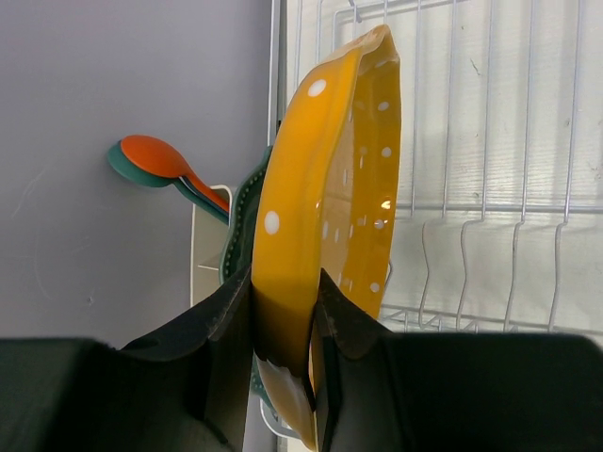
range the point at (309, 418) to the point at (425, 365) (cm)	10.0
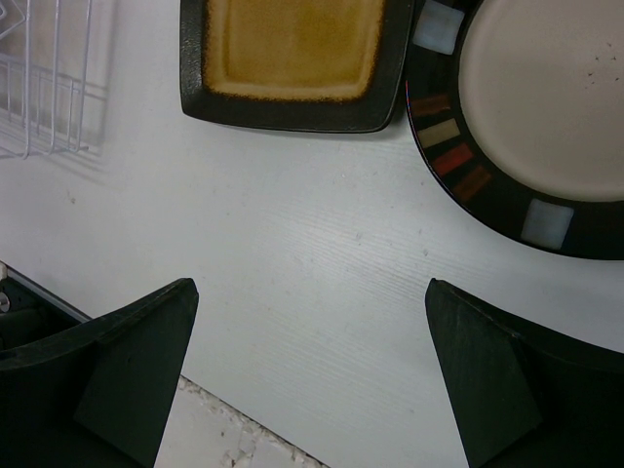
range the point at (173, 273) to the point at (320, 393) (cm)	19.3
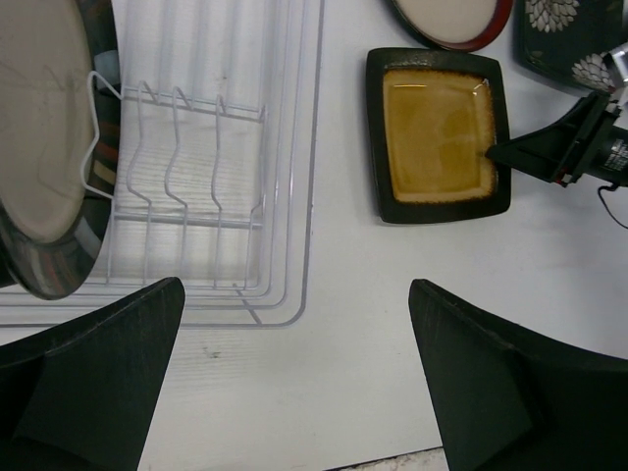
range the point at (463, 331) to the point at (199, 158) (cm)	32.7
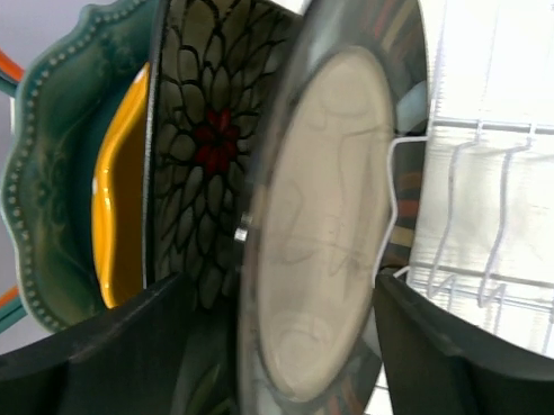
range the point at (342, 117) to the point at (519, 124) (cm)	16.4
